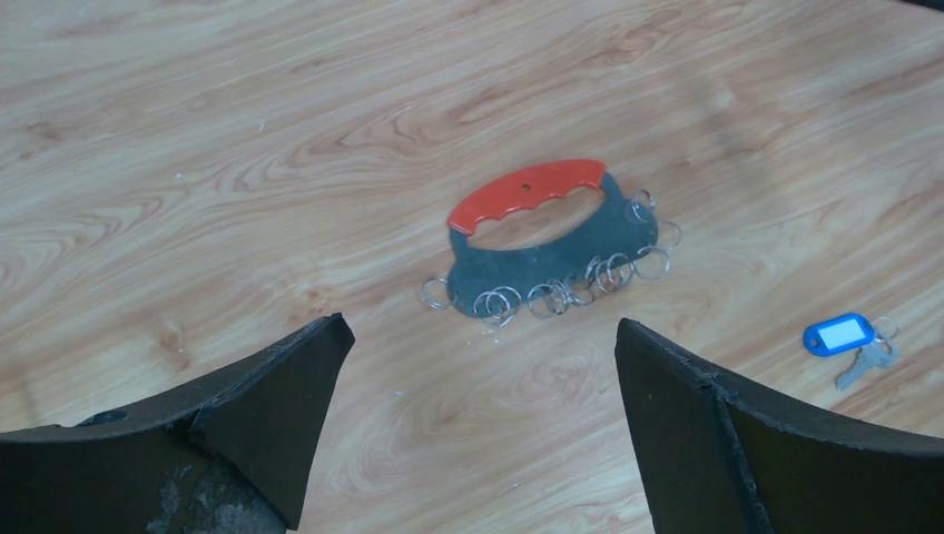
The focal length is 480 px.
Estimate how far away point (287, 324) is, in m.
0.307
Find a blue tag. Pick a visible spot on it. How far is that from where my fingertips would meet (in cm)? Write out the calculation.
Where the fingertips would meet: pixel (476, 328), depth ≈ 14.9 cm
Blue tag: pixel (841, 334), depth ≈ 32.2 cm
Forward = object depth - fingertip depth = 32.2 - 14.9 = 17.3 cm
Right of the fingertips ≈ 24.5 cm
Down from the fingertips ≈ 2.5 cm
Straight-line distance = sqrt(forward^2 + right^2 + down^2) = sqrt(17.3^2 + 24.5^2 + 2.5^2) = 30.1 cm
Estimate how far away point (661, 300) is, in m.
0.325
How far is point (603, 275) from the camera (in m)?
0.326
